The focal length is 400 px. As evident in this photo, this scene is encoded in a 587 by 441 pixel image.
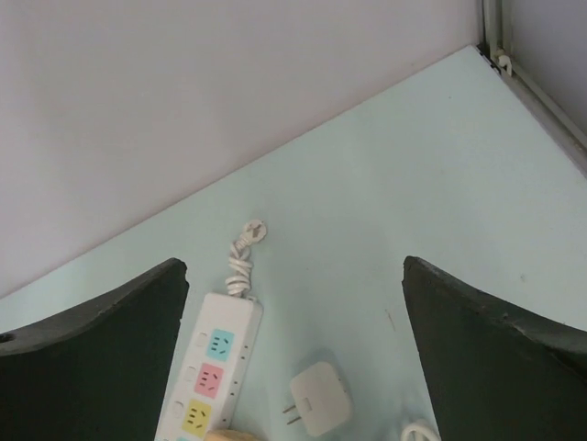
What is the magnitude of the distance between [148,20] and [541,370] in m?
0.484

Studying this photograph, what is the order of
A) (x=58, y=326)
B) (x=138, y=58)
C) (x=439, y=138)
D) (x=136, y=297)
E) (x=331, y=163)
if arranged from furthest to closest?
(x=331, y=163)
(x=439, y=138)
(x=138, y=58)
(x=136, y=297)
(x=58, y=326)

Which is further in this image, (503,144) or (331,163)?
(331,163)

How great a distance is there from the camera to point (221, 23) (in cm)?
45.3

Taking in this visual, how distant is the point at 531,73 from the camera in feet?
1.621

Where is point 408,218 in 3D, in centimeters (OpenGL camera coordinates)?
(13.9, 0.3, -47.6)

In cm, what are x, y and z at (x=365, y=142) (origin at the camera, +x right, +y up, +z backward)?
(10.1, 10.8, -55.3)

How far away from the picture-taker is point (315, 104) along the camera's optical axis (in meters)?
0.580

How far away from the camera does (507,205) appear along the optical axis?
431mm

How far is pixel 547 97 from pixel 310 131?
0.311 metres

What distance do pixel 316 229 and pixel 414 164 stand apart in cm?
15.0

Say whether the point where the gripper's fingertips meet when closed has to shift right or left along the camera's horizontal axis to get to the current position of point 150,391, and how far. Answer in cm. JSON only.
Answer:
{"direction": "left", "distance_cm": 4.1}

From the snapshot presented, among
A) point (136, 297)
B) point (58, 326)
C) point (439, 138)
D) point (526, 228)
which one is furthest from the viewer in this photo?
point (439, 138)

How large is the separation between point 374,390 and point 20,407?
1.310 ft

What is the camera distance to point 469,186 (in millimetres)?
460

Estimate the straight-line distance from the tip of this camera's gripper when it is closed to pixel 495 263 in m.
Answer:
0.337

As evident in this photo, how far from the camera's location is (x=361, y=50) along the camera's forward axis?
0.526 metres

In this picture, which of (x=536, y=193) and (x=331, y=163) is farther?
(x=331, y=163)

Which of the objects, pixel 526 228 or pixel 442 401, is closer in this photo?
pixel 442 401

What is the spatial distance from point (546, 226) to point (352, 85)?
314 mm

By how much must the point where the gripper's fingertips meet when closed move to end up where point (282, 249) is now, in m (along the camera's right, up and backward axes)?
(-0.016, -0.022, -0.388)

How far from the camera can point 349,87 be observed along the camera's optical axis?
0.571 metres

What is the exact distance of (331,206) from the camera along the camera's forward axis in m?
0.533

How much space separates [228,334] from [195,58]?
13.32 inches

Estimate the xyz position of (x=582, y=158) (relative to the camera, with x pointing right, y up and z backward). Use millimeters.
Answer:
(311, 67, -419)

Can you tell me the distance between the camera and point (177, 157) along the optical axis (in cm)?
59.8

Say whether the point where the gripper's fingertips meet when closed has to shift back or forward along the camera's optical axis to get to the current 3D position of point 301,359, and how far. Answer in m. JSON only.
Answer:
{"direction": "forward", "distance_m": 0.308}
